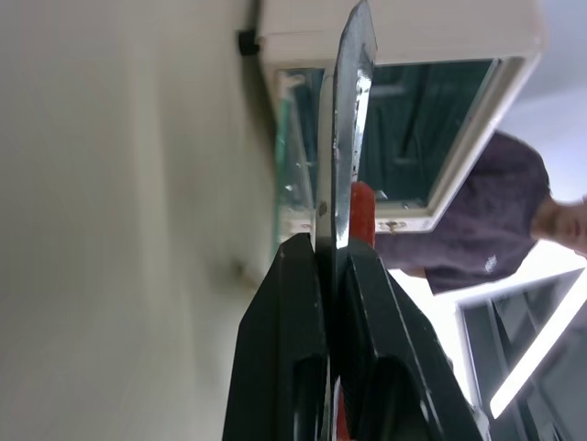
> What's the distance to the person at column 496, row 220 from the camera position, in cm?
91.2 centimeters
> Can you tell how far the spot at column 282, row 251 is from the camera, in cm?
7.4 centimeters
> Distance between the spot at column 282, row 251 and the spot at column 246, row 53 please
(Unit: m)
0.216 meters
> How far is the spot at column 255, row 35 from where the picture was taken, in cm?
24.5 centimeters
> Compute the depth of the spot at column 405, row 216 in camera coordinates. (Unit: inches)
18.9 inches
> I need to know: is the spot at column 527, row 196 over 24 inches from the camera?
Yep
